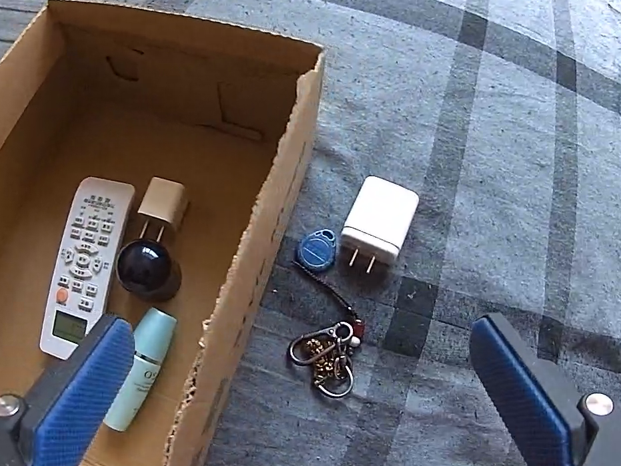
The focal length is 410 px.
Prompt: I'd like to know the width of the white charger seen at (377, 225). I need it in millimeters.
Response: 42 mm

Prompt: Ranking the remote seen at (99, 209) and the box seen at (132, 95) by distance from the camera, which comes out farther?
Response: the box

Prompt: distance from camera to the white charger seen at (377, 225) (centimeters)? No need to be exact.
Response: 27 cm

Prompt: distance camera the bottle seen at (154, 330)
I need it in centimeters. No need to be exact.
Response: 24 cm

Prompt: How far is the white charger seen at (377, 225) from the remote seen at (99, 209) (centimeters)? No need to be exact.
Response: 20 cm

